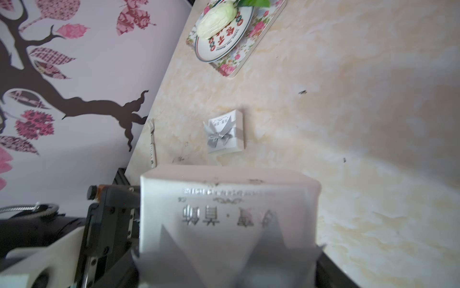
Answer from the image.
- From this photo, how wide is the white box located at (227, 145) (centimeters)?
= 7.3
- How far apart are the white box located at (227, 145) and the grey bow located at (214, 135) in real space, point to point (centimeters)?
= 3.9
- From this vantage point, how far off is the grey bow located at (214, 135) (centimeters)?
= 33.0
